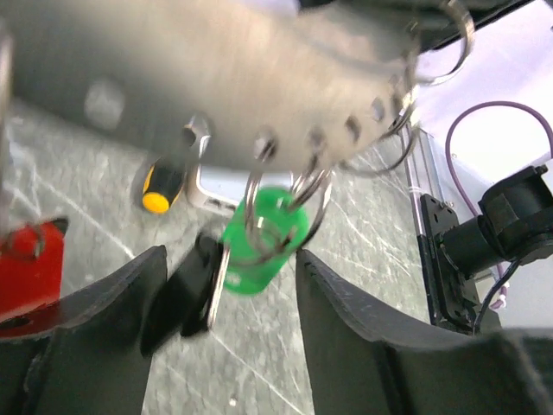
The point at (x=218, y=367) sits 26.3 cm from the camera.
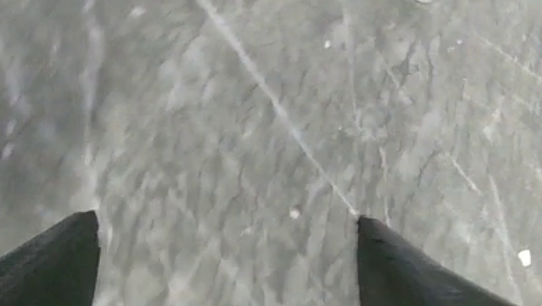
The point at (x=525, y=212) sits 38.8 cm from the camera.
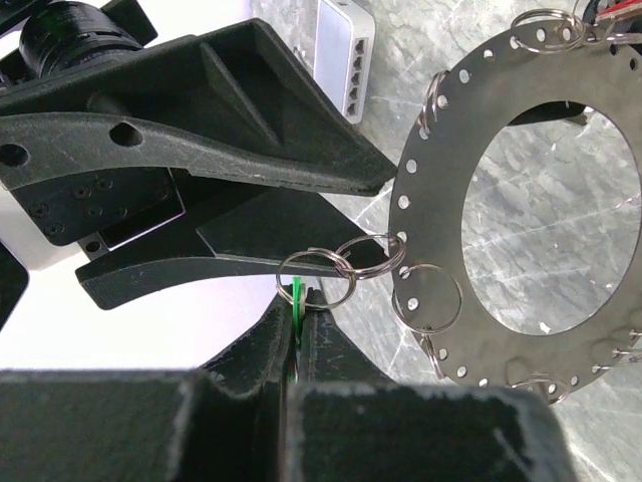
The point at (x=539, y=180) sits 25.8 cm from the camera.
